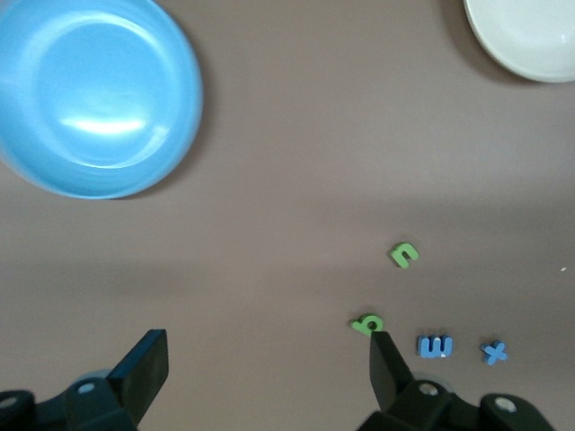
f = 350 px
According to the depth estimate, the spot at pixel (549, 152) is thirty-eight centimetres from the camera.
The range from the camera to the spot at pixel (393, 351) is thirteen centimetres.
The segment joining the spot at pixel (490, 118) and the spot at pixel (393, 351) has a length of thirty-four centimetres.
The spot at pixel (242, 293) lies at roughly thirty-seven centimetres from the camera.
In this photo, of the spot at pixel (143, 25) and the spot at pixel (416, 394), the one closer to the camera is the spot at pixel (416, 394).
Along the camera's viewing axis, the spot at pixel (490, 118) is thirty-seven centimetres out.
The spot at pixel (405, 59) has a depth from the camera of thirty-five centimetres.
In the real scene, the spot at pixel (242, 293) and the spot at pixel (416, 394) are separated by twenty-nine centimetres, point to point.
